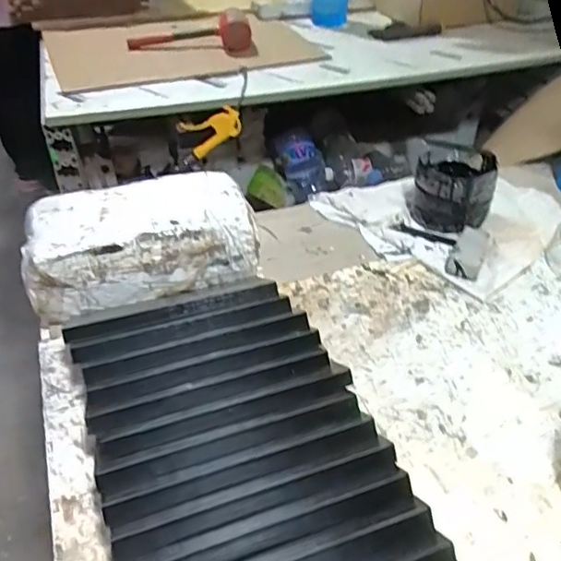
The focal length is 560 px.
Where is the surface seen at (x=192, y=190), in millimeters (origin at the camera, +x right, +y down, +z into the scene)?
(-96, -98, 608)

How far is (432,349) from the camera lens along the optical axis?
0.580m

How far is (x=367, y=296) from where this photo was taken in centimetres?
63.9

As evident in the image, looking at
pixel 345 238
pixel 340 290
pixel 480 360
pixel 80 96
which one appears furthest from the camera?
pixel 80 96

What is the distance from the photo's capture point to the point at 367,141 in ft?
5.484

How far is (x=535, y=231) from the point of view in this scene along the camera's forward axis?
0.716 meters

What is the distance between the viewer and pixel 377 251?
2.353 feet

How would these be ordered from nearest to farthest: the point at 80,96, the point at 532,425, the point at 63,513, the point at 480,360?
the point at 63,513
the point at 532,425
the point at 480,360
the point at 80,96

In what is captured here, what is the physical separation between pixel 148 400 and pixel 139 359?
0.047m

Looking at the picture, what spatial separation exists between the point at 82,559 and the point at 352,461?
0.213 meters

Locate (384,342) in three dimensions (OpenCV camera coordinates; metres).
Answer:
(0.110, 0.066, 0.587)

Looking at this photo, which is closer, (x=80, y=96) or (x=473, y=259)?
(x=473, y=259)

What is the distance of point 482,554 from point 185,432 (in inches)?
9.53

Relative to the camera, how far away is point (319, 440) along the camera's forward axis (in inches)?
16.39

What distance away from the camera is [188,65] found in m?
1.495

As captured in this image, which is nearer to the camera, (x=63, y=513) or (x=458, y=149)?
(x=63, y=513)

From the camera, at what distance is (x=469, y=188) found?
68.9 cm

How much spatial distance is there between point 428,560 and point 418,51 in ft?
4.219

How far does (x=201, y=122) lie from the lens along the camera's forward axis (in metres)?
1.209

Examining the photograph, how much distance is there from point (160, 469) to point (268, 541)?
93 mm

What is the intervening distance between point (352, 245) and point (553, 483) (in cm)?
36.4

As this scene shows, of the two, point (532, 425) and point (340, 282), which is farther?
point (340, 282)

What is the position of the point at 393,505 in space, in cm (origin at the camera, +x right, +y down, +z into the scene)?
(7.7, 15.3, 37.8)
